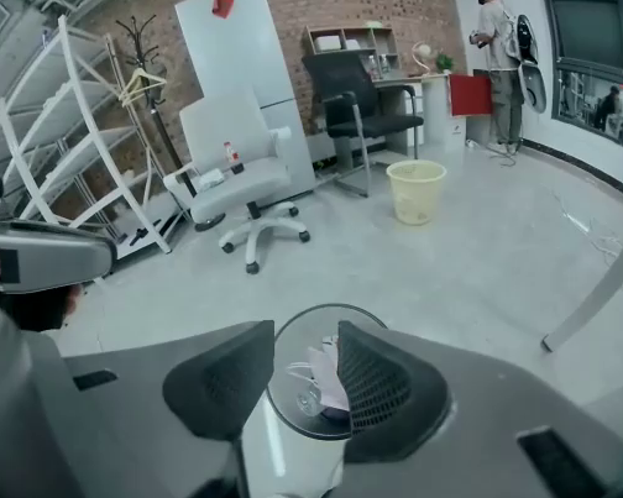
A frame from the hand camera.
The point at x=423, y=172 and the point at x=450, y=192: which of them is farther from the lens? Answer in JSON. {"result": "point at x=450, y=192"}
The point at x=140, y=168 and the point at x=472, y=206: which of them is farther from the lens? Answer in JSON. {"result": "point at x=140, y=168"}
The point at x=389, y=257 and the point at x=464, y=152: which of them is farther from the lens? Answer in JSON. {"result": "point at x=464, y=152"}
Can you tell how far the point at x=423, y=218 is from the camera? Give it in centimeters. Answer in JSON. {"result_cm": 81.7}
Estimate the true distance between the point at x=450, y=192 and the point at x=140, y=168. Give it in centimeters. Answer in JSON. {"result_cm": 256.0}
